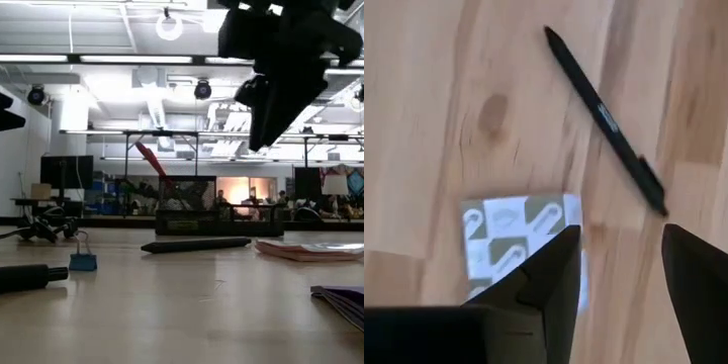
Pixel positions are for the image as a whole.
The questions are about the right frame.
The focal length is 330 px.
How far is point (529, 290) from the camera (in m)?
0.063
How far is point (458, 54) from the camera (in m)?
0.216
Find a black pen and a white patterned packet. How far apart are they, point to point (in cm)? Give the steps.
Black pen: pixel (605, 121), depth ≈ 21.2 cm
White patterned packet: pixel (520, 242), depth ≈ 20.9 cm
Difference across the image ≈ 9.5 cm
Depth difference = 21.2 - 20.9 = 0.3 cm
Total distance = √(difference across the image² + depth difference²) = √(9.5² + 0.3²) = 9.5 cm
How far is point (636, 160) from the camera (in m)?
0.212
